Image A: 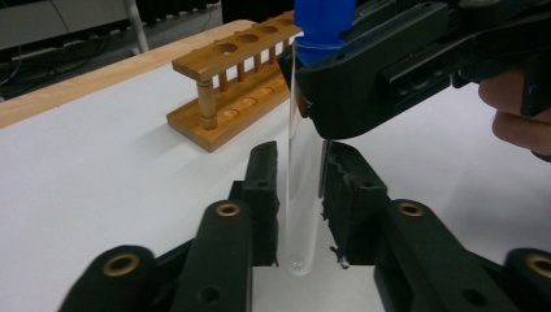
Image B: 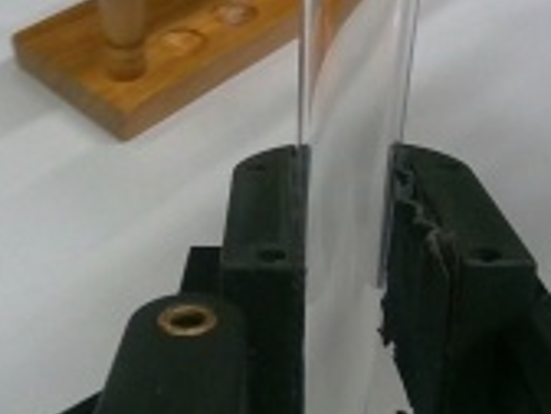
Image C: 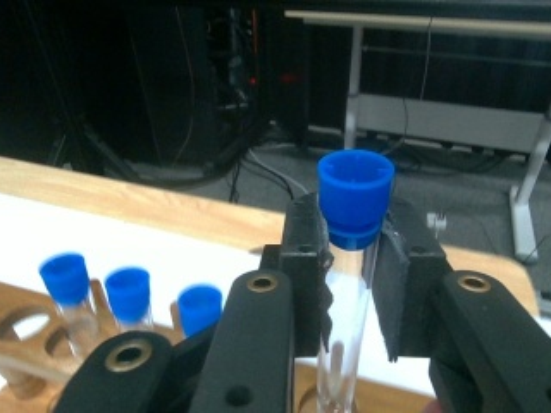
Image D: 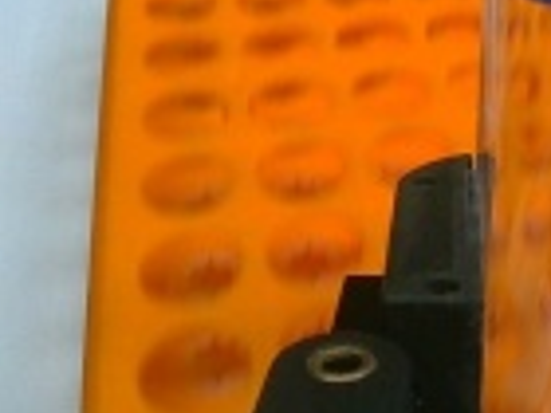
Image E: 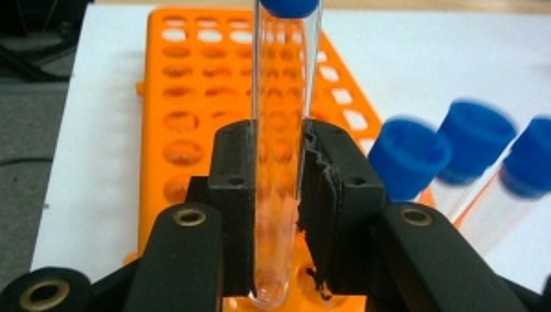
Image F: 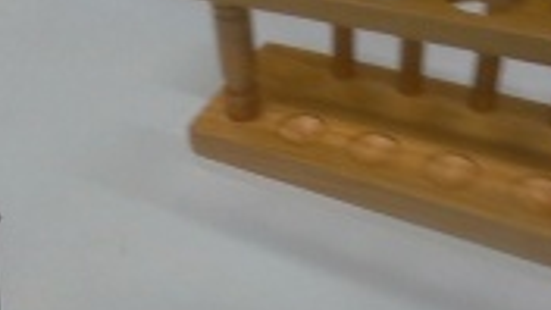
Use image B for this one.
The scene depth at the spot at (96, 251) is 227 millimeters.
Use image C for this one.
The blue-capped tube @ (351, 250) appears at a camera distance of 75 millimeters.
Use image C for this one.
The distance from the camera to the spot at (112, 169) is 1600 millimeters.
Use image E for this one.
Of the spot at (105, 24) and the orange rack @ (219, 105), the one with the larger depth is the spot at (105, 24).
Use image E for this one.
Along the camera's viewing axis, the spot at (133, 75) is 297 millimeters out.
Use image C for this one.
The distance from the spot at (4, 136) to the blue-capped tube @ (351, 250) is 1617 millimeters.
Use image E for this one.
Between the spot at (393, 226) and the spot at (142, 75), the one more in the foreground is the spot at (393, 226).
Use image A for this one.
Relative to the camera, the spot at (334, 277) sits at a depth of 195 millimeters.
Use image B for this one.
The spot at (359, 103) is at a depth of 77 millimeters.
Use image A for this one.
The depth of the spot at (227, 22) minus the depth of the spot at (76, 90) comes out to 1067 millimeters.
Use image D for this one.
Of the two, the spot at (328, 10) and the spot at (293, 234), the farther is the spot at (328, 10).
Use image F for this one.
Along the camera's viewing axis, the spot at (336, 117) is 271 millimeters out.
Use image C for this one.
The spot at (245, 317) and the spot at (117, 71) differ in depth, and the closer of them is the spot at (245, 317).
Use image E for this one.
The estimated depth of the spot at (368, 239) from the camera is 81 millimeters.
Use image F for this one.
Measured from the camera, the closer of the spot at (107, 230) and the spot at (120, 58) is the spot at (107, 230).
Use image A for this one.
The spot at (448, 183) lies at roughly 260 millimeters from the camera.
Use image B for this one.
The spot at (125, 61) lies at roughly 257 millimeters from the camera.
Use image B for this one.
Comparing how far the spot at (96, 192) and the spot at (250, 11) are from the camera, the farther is the spot at (250, 11).
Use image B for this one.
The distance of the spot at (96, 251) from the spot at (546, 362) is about 179 millimeters.
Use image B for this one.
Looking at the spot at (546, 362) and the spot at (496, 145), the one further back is the spot at (496, 145).
